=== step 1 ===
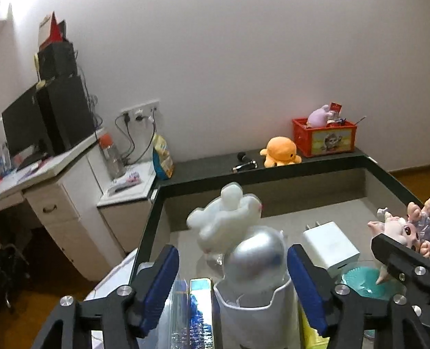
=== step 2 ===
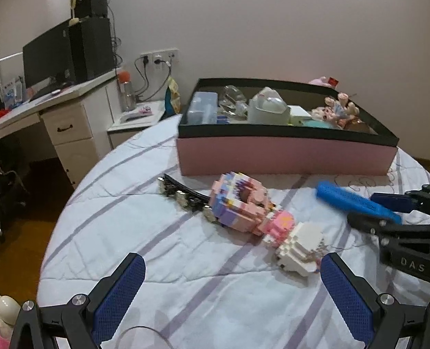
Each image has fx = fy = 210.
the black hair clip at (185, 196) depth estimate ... 19.3 centimeters
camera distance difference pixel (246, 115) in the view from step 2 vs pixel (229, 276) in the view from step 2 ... 20.8 centimeters
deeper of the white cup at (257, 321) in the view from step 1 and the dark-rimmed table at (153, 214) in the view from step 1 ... the dark-rimmed table
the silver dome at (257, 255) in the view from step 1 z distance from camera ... 11.1 centimeters
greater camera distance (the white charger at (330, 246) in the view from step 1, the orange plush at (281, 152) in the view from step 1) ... the orange plush
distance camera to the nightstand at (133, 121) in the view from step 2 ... 108.5 centimeters
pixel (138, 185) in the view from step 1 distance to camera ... 99.4 centimeters
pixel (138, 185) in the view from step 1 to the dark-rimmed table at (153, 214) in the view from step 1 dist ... 84.2 centimeters
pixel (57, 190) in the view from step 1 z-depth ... 70.8 centimeters
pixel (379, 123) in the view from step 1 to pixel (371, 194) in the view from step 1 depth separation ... 91.4 centimeters
